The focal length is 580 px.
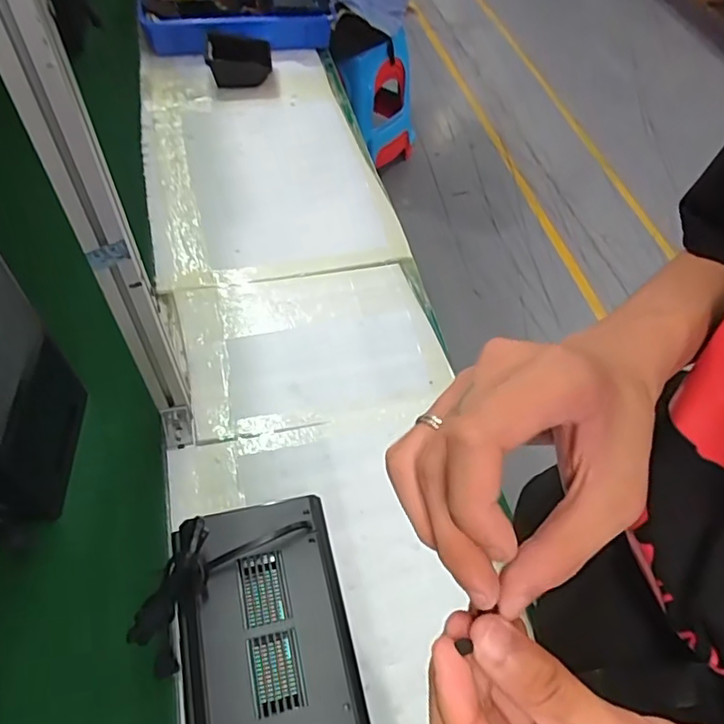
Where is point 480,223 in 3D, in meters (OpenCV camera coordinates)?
(0.454, -0.529, 2.227)

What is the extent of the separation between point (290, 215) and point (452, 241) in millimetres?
1177

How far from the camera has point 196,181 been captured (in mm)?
1093

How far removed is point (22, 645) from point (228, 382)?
0.621m

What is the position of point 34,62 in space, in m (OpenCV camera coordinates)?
(-0.230, -0.210, 0.408)

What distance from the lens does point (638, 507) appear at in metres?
0.222

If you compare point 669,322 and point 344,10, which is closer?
point 669,322

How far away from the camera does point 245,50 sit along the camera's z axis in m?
1.304

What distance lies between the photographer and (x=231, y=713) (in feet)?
1.495

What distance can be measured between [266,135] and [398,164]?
4.034 feet

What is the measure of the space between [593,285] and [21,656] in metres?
1.967

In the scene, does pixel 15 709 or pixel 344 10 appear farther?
pixel 344 10

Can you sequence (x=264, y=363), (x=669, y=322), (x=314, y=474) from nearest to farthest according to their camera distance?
(x=669, y=322) < (x=314, y=474) < (x=264, y=363)

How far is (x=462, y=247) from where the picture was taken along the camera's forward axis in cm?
213.0

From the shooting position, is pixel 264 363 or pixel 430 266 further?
pixel 430 266

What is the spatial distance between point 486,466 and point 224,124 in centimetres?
116.0

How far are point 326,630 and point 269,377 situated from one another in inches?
17.15

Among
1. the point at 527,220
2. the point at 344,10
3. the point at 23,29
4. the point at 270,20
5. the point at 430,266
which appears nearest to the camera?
the point at 23,29

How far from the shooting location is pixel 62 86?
427 mm

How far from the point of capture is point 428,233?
6.873ft

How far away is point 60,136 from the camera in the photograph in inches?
18.16

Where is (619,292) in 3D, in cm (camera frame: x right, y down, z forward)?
(92.4, -24.8, 208.3)

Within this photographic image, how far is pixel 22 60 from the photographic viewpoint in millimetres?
409
